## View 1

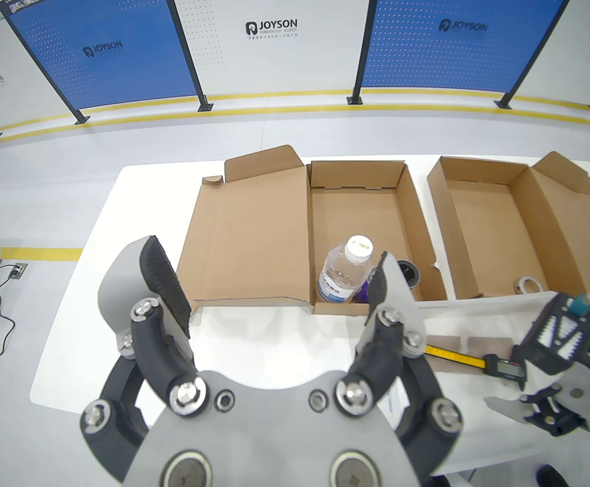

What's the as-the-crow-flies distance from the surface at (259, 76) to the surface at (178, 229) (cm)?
About 215 cm.
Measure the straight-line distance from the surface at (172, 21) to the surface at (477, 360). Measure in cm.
About 265 cm.
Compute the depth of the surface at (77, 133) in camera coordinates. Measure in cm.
About 219 cm.
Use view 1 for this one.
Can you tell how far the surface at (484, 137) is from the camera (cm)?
About 175 cm.
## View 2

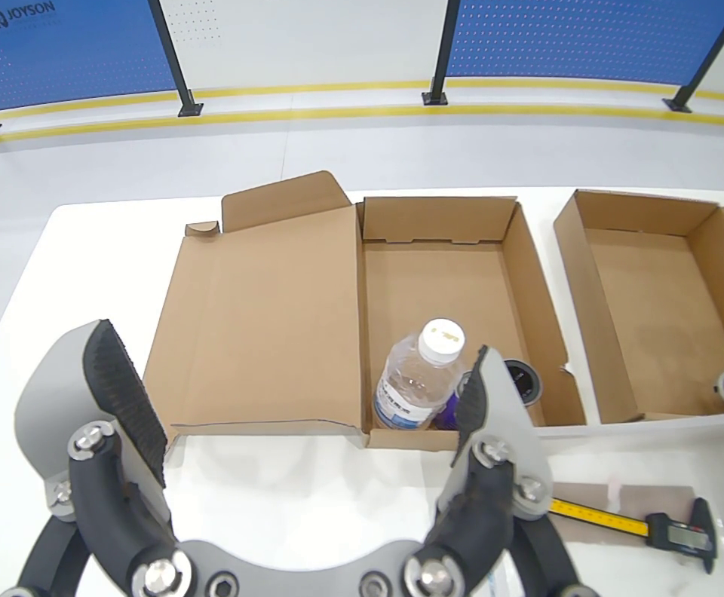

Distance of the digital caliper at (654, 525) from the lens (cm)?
About 35 cm.
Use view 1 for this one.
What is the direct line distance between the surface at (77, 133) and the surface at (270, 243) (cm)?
About 302 cm.
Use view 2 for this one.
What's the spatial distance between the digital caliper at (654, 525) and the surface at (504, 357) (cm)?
About 22 cm.
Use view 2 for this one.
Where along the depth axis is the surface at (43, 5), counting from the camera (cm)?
About 170 cm.
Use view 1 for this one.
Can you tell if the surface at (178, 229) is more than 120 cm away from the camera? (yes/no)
No.
